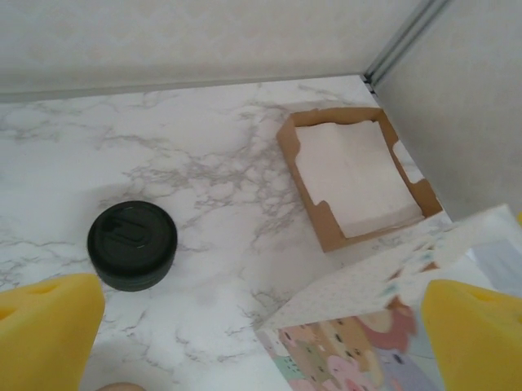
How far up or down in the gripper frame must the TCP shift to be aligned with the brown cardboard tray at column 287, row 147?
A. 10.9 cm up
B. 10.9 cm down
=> B. 10.9 cm down
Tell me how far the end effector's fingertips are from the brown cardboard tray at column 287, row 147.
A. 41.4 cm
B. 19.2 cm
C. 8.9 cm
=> A. 41.4 cm
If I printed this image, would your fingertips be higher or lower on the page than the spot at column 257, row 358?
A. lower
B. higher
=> B. higher
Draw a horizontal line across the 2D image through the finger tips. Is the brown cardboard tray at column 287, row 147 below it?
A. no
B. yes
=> A. no
